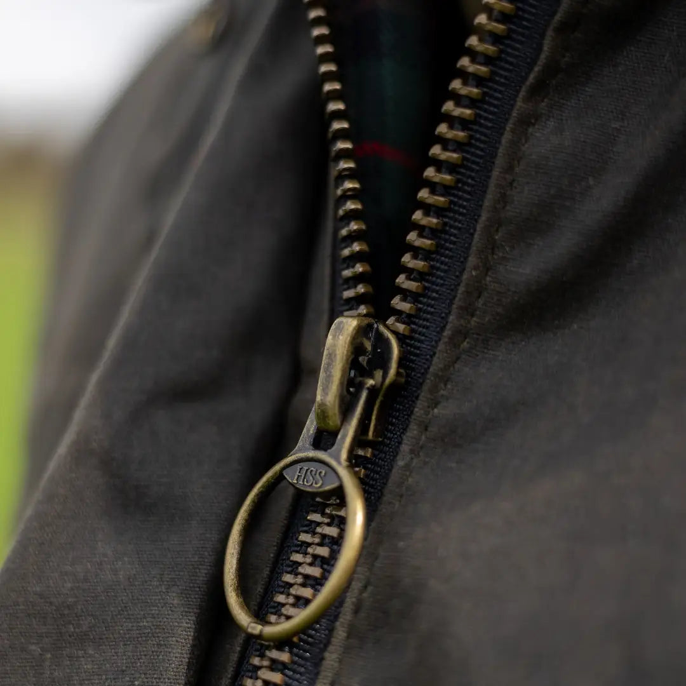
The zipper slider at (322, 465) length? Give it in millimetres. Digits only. 46
